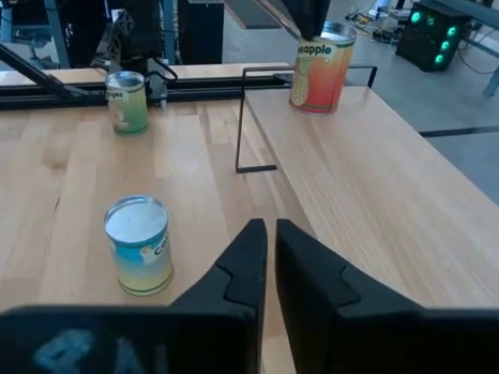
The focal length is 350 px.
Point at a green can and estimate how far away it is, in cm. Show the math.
Location: (126, 96)
Opposite edges: (123, 70), (130, 135)
Span in pixels = sqrt((130 - 123)**2 + (135 - 70)**2) = 65 px
Physical span ~ 11.6 cm
Distance = focal length * physical span / span in pixels = 350 * 11.6 / 65 = 62.5 cm
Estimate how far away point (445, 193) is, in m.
0.349
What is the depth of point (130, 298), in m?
0.401
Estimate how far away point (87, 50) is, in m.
2.111
